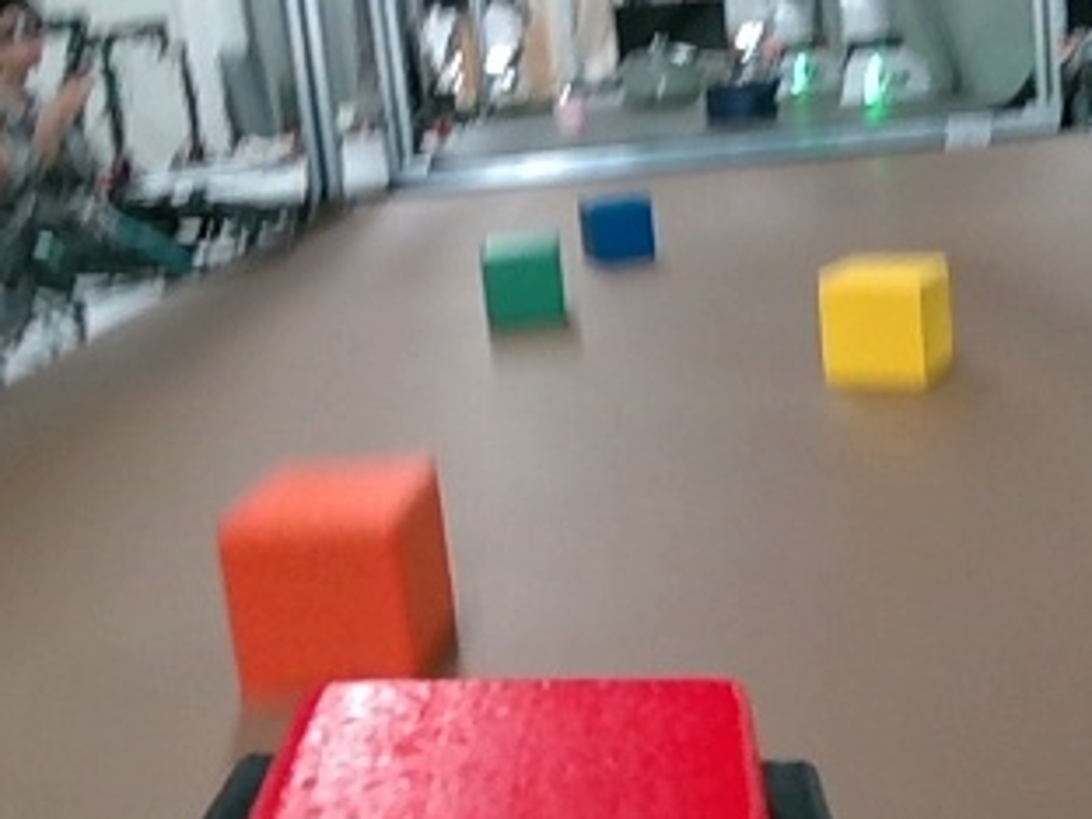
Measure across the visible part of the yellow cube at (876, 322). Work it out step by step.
Real size ≈ 5.9 cm
Edges: (824, 322), (950, 322)
Size in pixels = 950 − 824 = 126 px
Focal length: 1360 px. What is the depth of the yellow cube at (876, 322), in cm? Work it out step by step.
Distance from the camera = focal length × real size / size in pixels = 1360 × 5.9 / 126 = 63.7 cm
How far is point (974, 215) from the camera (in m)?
1.133
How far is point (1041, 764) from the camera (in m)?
0.292
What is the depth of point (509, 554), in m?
0.453
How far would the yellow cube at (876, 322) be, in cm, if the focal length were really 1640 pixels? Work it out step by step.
Distance from the camera = focal length × real size / size in pixels = 1640 × 5.9 / 126 = 76.8 cm
